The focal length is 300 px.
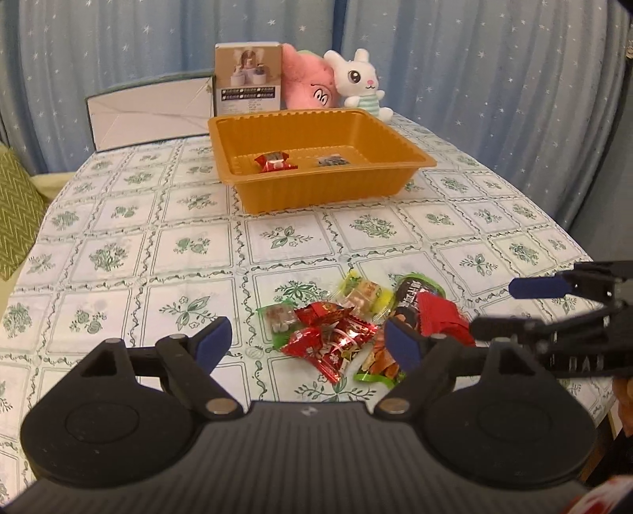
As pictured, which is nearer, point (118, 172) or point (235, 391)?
point (235, 391)

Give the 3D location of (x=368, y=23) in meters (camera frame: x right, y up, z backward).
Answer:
(0.163, 0.622, -0.620)

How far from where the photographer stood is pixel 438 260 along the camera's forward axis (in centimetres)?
30.0

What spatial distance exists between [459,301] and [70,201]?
1.758ft

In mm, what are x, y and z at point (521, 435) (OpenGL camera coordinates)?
(45, -39, -41)

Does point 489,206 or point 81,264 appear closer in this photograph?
point 81,264

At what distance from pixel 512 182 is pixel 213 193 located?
121.3 cm

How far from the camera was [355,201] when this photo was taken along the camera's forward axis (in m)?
0.38

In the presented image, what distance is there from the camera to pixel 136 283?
0.25 m

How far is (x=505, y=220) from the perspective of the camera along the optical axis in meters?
0.38

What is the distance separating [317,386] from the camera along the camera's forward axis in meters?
0.19

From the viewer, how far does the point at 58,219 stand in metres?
0.31

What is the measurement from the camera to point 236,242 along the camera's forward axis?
30.3 centimetres

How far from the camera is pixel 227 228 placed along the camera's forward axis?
0.32 m

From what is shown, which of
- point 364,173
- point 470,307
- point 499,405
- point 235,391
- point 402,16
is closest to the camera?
point 499,405

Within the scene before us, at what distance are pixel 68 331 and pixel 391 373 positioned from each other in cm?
27.5

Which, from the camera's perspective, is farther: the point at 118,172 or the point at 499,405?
the point at 118,172

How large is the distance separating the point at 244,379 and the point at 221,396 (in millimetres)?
141

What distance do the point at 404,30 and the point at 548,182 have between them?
2.770ft

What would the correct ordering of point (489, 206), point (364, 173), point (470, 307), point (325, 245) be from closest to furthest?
point (470, 307)
point (325, 245)
point (364, 173)
point (489, 206)

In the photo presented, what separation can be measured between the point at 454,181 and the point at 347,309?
369 millimetres

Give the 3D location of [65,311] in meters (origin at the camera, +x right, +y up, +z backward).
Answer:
(-0.233, -0.058, -0.207)

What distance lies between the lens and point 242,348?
211 millimetres
